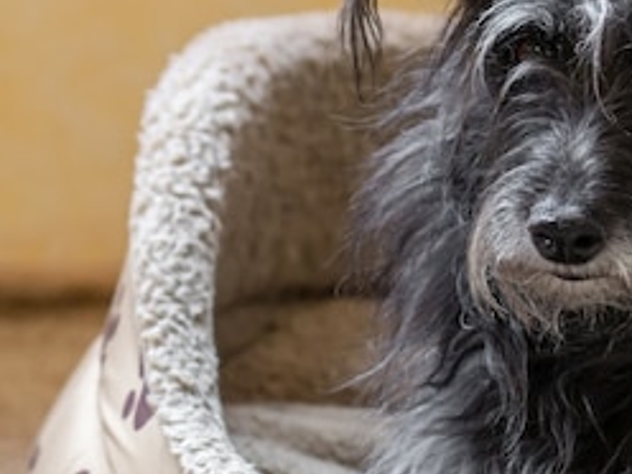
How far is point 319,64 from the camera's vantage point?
132 inches

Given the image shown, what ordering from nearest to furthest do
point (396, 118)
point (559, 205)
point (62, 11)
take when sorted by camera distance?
1. point (559, 205)
2. point (396, 118)
3. point (62, 11)

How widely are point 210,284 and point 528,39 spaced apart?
701 mm

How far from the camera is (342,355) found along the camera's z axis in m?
3.31

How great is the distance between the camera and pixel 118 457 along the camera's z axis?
267 centimetres

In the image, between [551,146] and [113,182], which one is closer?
[551,146]

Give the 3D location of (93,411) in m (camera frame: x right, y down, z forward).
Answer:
(-0.31, 0.24, 2.87)

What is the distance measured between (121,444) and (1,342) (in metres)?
1.30

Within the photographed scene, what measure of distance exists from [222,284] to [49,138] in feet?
2.90

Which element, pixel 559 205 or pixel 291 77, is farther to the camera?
pixel 291 77

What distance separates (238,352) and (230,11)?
2.92 feet

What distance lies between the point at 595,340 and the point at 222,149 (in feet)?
2.77

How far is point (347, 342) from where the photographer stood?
3.34m

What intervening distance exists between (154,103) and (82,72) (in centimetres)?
87

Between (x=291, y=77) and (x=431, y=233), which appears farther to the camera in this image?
(x=291, y=77)

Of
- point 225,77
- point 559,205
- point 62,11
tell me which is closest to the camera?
point 559,205

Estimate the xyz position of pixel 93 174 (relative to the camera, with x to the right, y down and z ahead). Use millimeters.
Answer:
(-437, -122, 4044)

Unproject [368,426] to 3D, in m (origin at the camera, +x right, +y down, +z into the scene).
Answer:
(0.07, 0.27, 2.90)

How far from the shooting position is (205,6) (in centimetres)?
396

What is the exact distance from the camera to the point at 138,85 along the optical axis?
157 inches

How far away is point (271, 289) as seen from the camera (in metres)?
3.45

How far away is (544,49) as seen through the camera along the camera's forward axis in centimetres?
236

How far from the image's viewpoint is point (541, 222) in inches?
87.7
